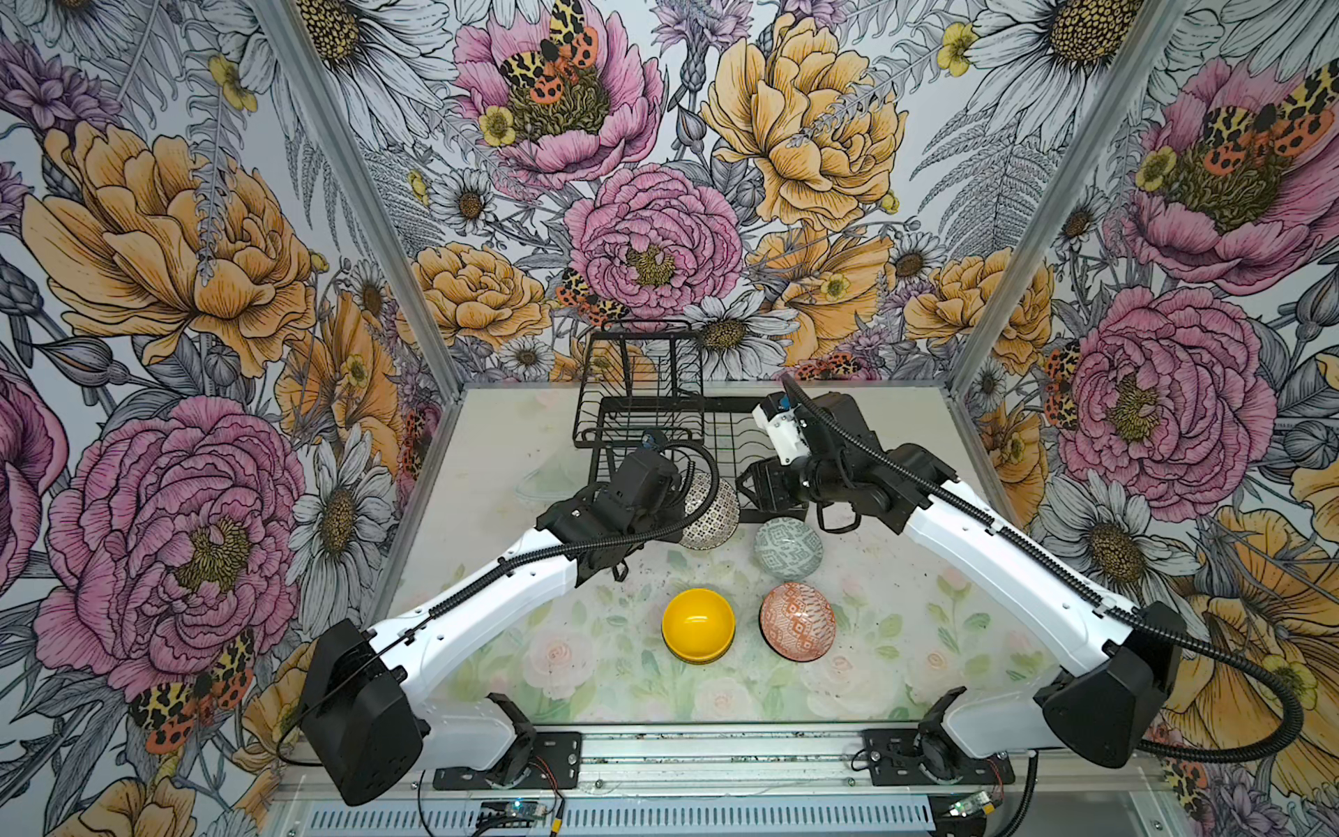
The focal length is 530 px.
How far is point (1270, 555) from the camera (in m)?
0.61
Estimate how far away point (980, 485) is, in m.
1.08
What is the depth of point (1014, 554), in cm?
46.4
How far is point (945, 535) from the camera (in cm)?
49.4
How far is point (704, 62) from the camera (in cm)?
79.0
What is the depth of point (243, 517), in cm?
67.8
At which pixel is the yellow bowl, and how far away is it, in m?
(699, 623), 0.841 m
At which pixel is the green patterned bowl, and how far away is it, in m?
(789, 549), 0.958 m
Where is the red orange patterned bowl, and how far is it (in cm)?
(797, 621), 86.4 cm
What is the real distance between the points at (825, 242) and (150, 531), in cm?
105.5
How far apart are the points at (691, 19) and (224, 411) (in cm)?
81.2
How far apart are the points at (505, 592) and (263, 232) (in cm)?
62.3
